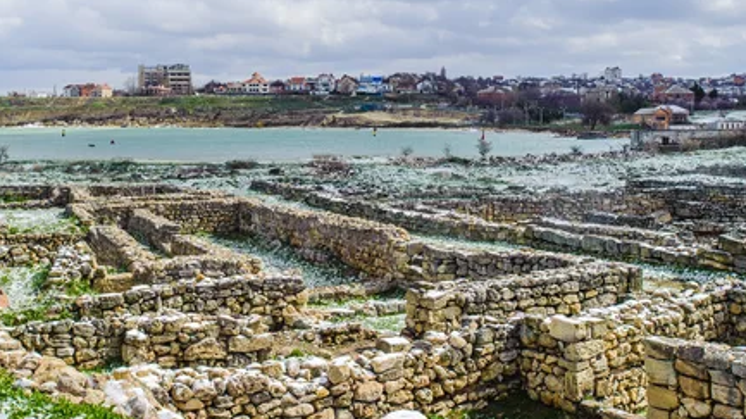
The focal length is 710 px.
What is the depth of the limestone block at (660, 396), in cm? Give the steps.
Edges: (646, 395), (678, 399)
True size ≈ 33.1 cm
Size in pixels = √((678 − 646)² + (399 − 395)²) = 32 px
Depth = focal length × true size ÷ size in pixels = 710 × 33.1 ÷ 32 = 734.4 cm
